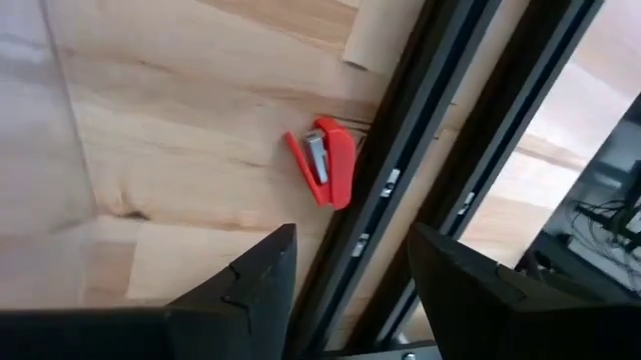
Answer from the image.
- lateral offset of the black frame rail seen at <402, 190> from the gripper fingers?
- About 0.025m right, I think.
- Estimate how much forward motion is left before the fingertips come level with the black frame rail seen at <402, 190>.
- Looks like 0.046m.
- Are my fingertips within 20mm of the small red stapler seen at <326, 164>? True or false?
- False.
